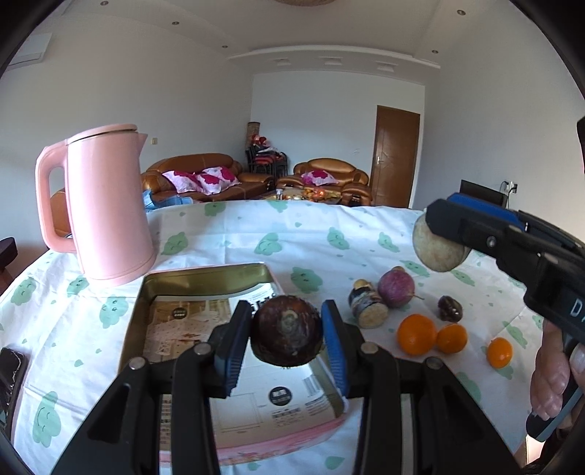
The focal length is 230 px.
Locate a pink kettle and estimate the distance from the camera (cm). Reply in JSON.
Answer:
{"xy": [106, 205], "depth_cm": 22.5}

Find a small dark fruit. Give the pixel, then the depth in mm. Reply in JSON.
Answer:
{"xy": [450, 309], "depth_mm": 225}

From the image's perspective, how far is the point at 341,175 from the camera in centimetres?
359.6

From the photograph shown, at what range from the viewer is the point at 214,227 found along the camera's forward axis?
0.411 metres

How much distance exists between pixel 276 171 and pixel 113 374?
163.55 inches

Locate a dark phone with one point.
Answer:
[11,369]

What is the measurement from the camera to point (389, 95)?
3.203 m

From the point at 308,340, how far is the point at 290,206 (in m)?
0.389

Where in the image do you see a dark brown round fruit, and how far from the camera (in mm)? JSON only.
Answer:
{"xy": [287, 334], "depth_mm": 103}

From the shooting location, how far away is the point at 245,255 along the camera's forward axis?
37.7 cm

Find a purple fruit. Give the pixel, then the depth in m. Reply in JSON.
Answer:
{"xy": [396, 287], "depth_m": 0.250}

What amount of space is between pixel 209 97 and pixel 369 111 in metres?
2.907

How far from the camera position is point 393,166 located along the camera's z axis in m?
3.738

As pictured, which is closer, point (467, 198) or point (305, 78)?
point (467, 198)

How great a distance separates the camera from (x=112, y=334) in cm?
17.8

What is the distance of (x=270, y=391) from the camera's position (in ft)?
0.517

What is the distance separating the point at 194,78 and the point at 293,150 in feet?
7.941

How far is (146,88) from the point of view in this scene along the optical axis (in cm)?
178.2

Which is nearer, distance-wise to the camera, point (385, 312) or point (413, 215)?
point (385, 312)

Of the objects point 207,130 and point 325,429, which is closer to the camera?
point 325,429

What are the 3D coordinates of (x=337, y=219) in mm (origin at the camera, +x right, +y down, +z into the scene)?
(112, -67, 475)

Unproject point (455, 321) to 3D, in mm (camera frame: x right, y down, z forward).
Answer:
(225, 95, 224)

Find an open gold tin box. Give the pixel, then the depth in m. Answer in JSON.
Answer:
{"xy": [205, 280], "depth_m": 0.253}
